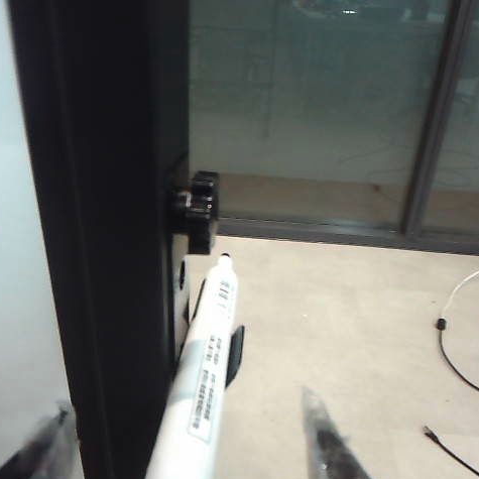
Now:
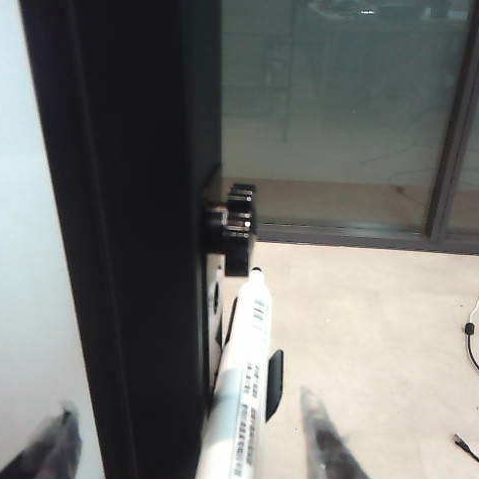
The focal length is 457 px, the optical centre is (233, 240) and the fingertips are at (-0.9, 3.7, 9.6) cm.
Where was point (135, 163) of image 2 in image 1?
[110, 150]
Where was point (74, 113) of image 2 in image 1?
[56, 104]
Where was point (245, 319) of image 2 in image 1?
[211, 298]
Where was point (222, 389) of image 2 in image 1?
[186, 358]
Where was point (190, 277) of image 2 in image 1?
[157, 254]
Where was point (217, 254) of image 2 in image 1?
[181, 235]
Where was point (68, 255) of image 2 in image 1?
[47, 246]
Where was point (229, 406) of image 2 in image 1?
[191, 371]
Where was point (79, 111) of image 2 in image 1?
[60, 102]
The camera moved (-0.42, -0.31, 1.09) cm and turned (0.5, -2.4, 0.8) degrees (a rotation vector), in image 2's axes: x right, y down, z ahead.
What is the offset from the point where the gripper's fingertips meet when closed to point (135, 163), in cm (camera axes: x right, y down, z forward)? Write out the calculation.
Same point in image 1: (110, 150)
Lens distortion: small, but the parallax is too slight for a reliable depth
Depth by eye: about 8.3 cm
Right of the camera = (x - centre x) * depth / focal length = (135 - 233) * 8.3 / 457 = -1.8 cm
Down from the camera = (y - centre y) * depth / focal length = (163 - 240) * 8.3 / 457 = -1.4 cm
Offset = (right, down, depth) - fingertips = (-1.8, -1.4, 8.3) - (-0.9, 3.7, 9.6) = (-0.9, -5.1, -1.3) cm
Would the fingertips close on that exact spot? no
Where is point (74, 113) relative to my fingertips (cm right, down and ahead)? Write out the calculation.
Same point in image 1: (56, 104)
Lens distortion: small
Without the rotation = (56, 104) rotated by (-0.5, 2.4, -0.8) degrees = (76, 113)
Parallax in x = 76 - 74 = 2 px, too small to triangulate
Depth by eye: about 8.4 cm
Right of the camera = (x - centre x) * depth / focal length = (74 - 233) * 8.4 / 457 = -2.9 cm
Down from the camera = (y - centre y) * depth / focal length = (113 - 240) * 8.4 / 457 = -2.3 cm
Offset = (right, down, depth) - fingertips = (-2.9, -2.3, 8.4) - (-0.9, 3.7, 9.6) = (-2.0, -6.0, -1.2) cm
Would the fingertips close on that exact spot? no
